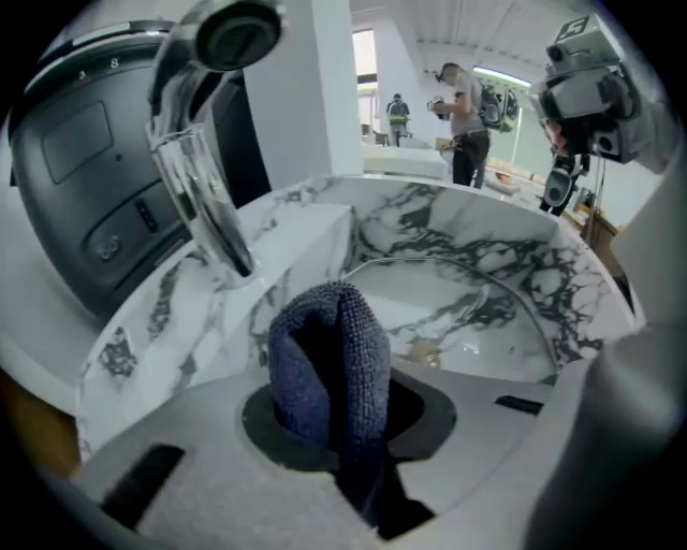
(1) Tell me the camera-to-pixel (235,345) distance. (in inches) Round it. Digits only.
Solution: 4
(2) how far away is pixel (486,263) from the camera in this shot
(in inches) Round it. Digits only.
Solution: 9
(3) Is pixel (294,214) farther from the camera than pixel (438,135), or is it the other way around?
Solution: pixel (438,135)
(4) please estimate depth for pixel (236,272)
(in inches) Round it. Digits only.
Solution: 5
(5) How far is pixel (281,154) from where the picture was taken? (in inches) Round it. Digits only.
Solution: 14
